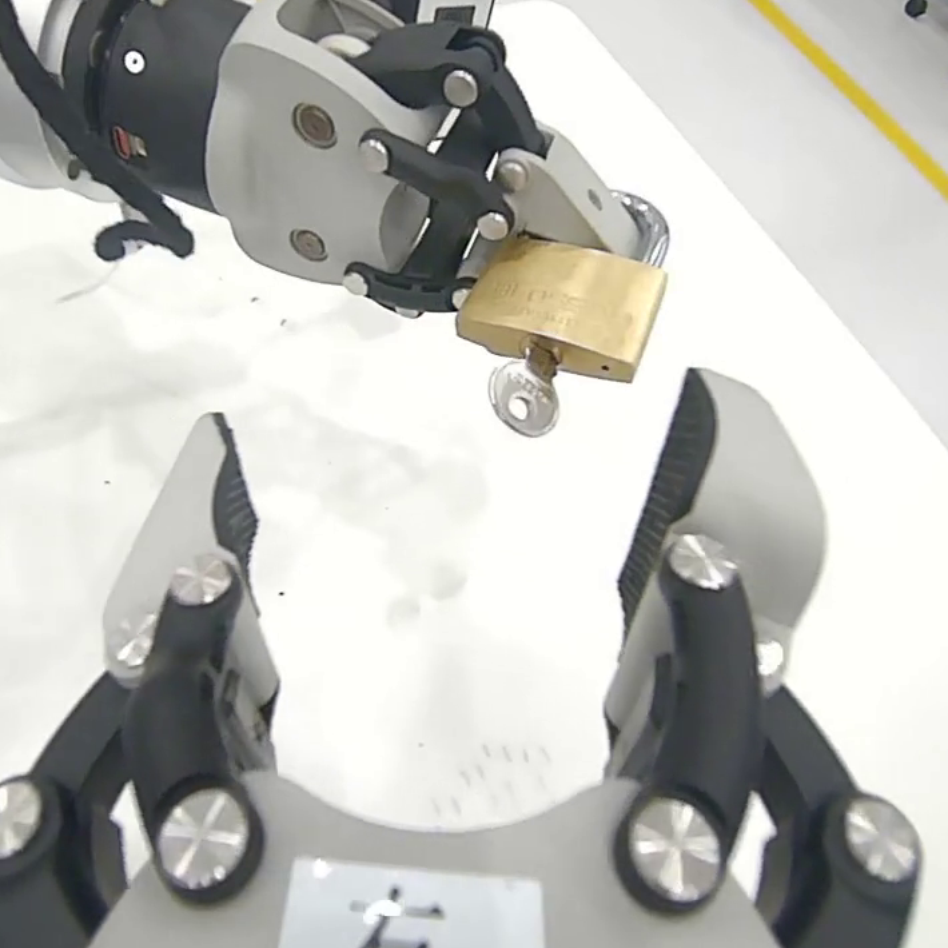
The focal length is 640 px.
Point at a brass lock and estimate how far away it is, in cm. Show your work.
Location: (581, 310)
Edges: (462, 307), (637, 365)
Apparent size = √((637 - 462)² + (365 - 307)²) = 184 px
Actual size ≈ 4.8 cm
Depth = focal length · actual size / apparent size = 640 · 4.8 / 184 = 16.7 cm
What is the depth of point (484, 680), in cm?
29.8
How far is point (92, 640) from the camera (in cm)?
28.7
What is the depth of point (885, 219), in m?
1.606
